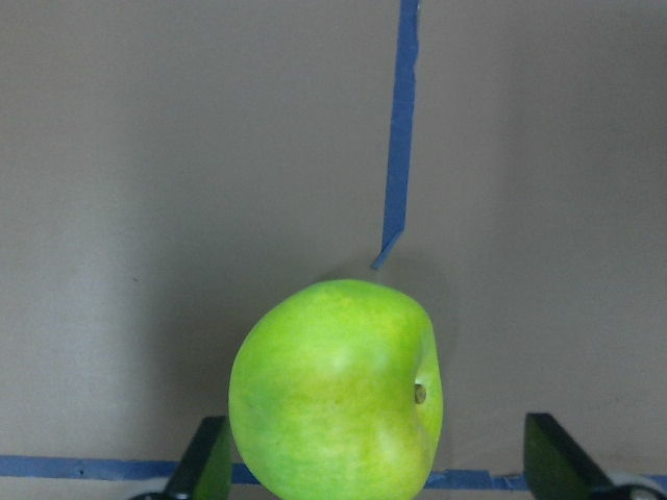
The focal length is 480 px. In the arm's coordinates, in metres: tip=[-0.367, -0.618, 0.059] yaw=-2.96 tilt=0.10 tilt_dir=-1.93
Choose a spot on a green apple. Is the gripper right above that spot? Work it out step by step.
Green apple: pixel (337, 390)
Going straight down, the gripper lands at: (373, 425)
Error right in the image ~ -0.012 m
Error up in the image ~ 0.012 m
Image right, in the arm's axes = (cos(yaw), sin(yaw)) = (cos(-2.96), sin(-2.96)) = (-0.984, -0.181)
Image up, in the arm's axes = (-sin(yaw), cos(yaw)) = (0.181, -0.984)
Move = error right * image right + error up * image up = -0.012 * (-0.984, -0.181) + 0.012 * (0.181, -0.984) = (0.014, -0.010) m
Goal = tip + move = (-0.367, -0.618) + (0.014, -0.010) = (-0.353, -0.628) m
Distance to move = sqrt(0.014**2 + (-0.010)**2) = 0.017 m
Lined up (within 0.02 m)? 0.017 < 0.02, so yes
